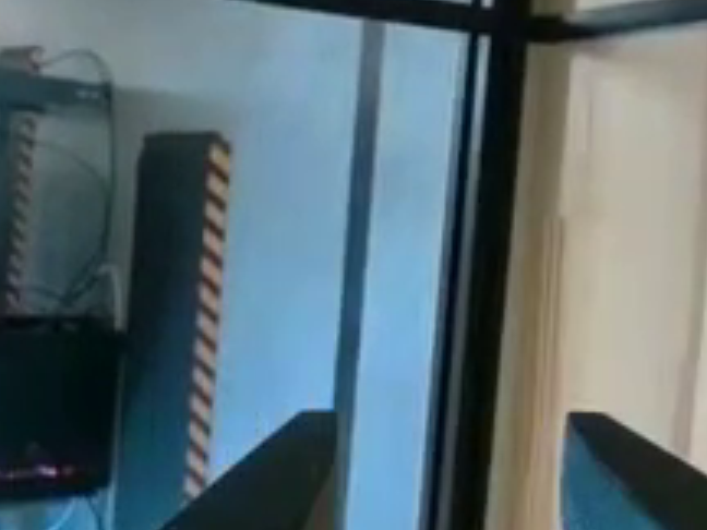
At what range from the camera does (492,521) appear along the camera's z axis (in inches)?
17.07

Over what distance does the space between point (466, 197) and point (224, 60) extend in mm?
2122

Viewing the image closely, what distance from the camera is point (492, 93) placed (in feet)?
1.39

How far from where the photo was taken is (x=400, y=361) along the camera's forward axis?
6.158 ft

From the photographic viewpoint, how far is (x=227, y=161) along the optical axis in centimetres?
243.6

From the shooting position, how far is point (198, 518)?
0.259 ft

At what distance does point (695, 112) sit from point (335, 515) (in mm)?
300

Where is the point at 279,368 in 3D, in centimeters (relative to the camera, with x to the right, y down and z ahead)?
(-15.1, 21.4, 220.2)

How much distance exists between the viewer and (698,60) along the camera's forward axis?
1.179 feet

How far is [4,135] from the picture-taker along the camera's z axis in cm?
309.0

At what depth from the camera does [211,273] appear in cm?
247.2

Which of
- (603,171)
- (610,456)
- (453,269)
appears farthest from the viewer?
(453,269)

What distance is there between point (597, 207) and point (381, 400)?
1.55 meters

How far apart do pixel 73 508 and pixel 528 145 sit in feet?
9.35

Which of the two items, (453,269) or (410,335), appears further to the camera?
(410,335)

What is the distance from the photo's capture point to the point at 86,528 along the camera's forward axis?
3042 mm

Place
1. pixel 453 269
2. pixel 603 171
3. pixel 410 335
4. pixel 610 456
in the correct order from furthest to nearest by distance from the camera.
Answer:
1. pixel 410 335
2. pixel 453 269
3. pixel 603 171
4. pixel 610 456

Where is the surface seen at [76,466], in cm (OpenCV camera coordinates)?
(-74.4, 54.3, 286.2)

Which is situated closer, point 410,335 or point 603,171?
point 603,171

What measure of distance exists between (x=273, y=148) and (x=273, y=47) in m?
0.22

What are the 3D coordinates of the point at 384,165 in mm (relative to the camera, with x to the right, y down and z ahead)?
(58, -182, 1940)

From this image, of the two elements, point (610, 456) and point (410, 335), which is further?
point (410, 335)

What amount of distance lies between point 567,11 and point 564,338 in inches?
4.98
